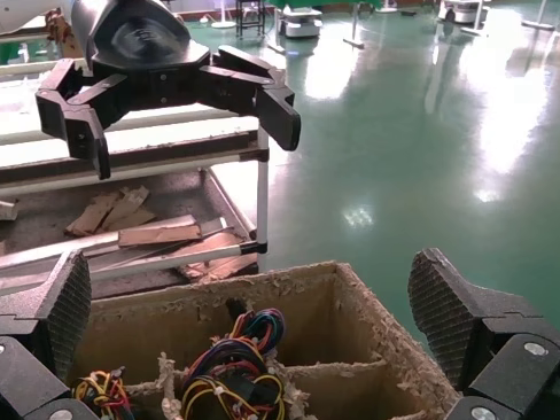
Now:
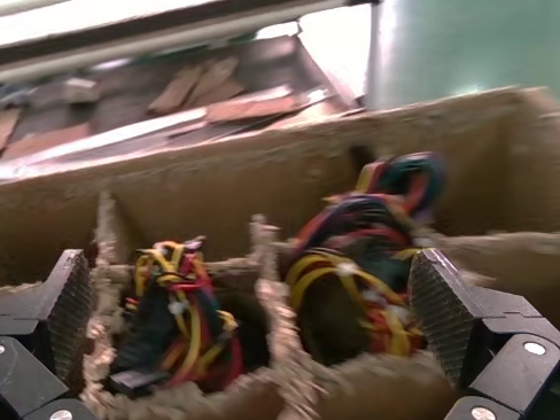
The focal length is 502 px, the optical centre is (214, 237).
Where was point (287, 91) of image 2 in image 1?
[193, 220]
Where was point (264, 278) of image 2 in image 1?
[166, 397]
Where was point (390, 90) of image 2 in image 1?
[282, 217]
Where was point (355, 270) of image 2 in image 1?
[226, 390]
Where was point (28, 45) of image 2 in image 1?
out of view
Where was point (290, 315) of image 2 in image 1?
out of view
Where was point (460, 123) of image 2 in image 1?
[301, 284]
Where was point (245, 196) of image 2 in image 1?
[153, 335]
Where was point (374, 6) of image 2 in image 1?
[261, 162]
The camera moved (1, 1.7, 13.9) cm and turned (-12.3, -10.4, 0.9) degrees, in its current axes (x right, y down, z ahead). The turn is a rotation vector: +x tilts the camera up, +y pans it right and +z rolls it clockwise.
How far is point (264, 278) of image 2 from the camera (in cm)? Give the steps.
In image 1: (166, 397)
Lens distortion: small
With the camera's turn undone = (166, 397) rotated by (12.3, 10.4, -0.9) degrees = (259, 284)
Shift in y = 284 − 278 = 6 px, too small to triangulate
Estimated depth ≈ 27.5 cm
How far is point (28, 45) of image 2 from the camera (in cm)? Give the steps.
In image 1: out of view, so can't triangulate
Estimated depth ≈ 98.8 cm
